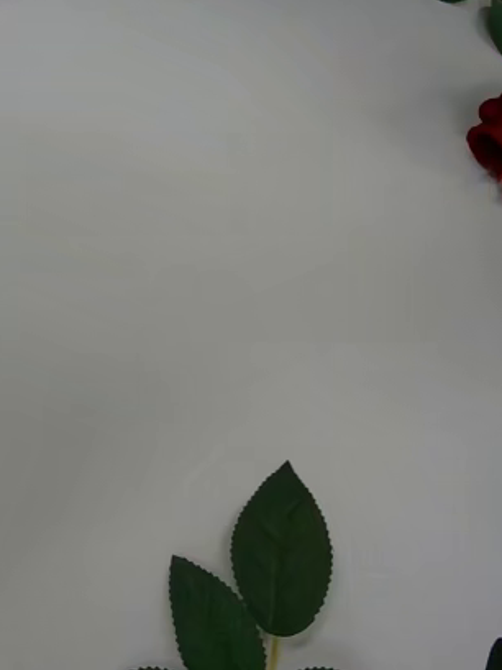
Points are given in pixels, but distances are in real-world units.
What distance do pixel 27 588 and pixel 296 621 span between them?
10.9cm

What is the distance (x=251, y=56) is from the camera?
0.421m

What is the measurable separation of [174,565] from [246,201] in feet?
0.663

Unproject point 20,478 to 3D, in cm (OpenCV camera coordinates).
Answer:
(-9.7, 6.1, 26.4)

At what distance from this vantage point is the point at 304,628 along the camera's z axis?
260 mm

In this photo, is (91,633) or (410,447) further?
(410,447)

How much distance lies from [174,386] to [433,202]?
0.706ft

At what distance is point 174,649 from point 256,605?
38 millimetres

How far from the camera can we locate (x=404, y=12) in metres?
0.495

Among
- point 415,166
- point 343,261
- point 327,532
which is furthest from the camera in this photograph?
point 415,166

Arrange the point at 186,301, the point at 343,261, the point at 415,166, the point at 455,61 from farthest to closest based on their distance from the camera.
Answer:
1. the point at 455,61
2. the point at 415,166
3. the point at 343,261
4. the point at 186,301

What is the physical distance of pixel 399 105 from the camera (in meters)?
0.446

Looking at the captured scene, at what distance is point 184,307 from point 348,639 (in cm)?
17.0

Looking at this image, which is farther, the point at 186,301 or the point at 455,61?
the point at 455,61

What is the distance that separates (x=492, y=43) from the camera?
512mm

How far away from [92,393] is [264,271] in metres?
0.117

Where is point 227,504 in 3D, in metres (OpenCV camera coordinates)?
(-0.011, 0.077, 0.289)

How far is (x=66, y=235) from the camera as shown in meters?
0.321

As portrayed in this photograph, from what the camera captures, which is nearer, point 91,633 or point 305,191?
point 91,633

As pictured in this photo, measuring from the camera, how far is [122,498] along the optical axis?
0.902 feet

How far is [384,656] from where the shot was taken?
28.3 centimetres

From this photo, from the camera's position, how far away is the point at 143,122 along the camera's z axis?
0.368 m

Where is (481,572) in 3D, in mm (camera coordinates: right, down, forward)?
(110, 114, 315)
